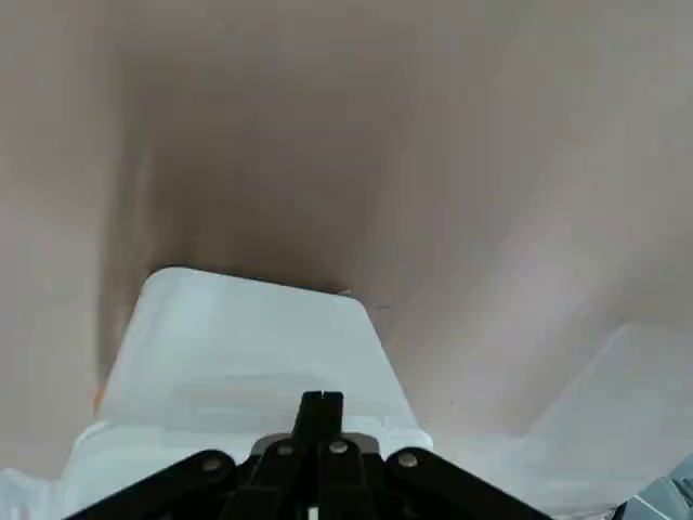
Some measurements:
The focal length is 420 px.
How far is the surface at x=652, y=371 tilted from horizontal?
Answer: 0°
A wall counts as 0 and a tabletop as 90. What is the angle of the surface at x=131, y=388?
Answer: 6°
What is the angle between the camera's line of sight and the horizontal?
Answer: 52°
